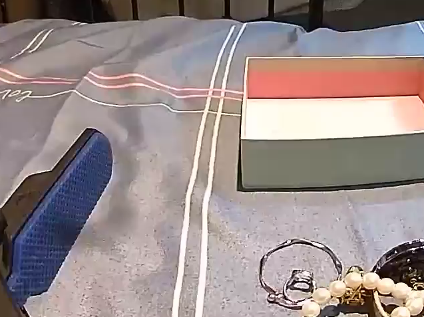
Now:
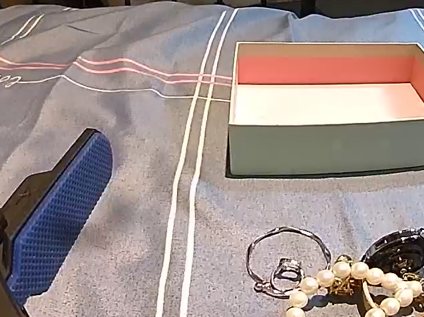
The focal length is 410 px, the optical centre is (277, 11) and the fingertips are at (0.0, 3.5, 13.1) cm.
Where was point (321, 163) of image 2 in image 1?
[331, 176]
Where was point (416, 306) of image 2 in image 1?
out of view
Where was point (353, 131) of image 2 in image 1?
[363, 144]
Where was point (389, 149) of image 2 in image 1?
[399, 161]
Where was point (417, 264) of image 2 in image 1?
out of view
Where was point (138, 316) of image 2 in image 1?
out of view
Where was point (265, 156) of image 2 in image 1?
[276, 170]
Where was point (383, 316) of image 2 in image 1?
out of view
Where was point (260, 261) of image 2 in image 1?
[273, 273]
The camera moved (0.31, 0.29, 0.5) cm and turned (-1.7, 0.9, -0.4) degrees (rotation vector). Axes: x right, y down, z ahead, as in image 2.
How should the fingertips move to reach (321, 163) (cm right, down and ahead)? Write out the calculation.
Same point in image 1: (331, 176)
Lens distortion: too large to triangulate
Depth ≈ 29.1 cm
Right of the camera ≈ 3.3 cm
Down from the camera ≈ 11.4 cm
Offset = (right, down, depth) − fingertips = (3.3, 11.4, 29.1) − (0.0, 3.5, 13.1) = (3.3, 7.9, 16.0) cm
Between the fingers? no
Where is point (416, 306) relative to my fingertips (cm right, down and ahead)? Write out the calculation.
Same point in image 1: out of view, so can't triangulate
Depth ≈ 15.7 cm
Right of the camera ≈ 6.9 cm
Down from the camera ≈ 14.8 cm
Offset = (right, down, depth) − fingertips = (6.9, 14.8, 15.7) − (0.0, 3.5, 13.1) = (6.9, 11.3, 2.6) cm
Between the fingers? no
